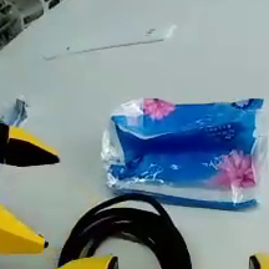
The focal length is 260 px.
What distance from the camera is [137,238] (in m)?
0.192

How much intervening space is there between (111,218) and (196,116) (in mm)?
122

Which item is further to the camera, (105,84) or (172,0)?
(172,0)

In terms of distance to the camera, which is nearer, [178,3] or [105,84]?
[105,84]

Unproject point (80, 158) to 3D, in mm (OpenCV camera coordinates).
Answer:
(-59, 26, 281)

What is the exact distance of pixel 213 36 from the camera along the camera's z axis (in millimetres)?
358

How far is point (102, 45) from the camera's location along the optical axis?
1.571 feet

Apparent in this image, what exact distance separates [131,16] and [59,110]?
0.299m

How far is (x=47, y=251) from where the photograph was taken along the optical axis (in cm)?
21.5

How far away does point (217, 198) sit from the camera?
0.600ft

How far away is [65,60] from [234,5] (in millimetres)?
342

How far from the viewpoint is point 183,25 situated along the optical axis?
41.8cm

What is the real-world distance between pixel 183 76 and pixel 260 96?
0.336 feet

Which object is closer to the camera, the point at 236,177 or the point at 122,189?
the point at 236,177

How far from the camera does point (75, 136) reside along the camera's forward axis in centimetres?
31.2

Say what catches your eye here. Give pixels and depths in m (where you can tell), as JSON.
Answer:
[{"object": "cable coil", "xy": [135, 209]}, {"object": "tissue pack", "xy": [191, 151], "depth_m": 0.209}, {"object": "packet", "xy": [8, 115]}]

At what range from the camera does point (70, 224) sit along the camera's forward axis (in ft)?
0.741

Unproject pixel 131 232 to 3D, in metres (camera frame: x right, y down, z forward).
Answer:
(-0.004, 0.075, 0.192)
